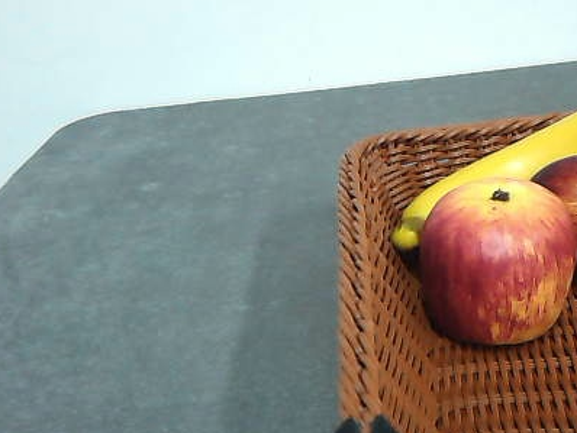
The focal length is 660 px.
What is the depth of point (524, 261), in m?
0.269
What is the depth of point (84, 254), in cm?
43.8
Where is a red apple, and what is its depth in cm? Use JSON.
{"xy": [497, 249], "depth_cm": 26.9}
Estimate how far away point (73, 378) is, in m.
0.332
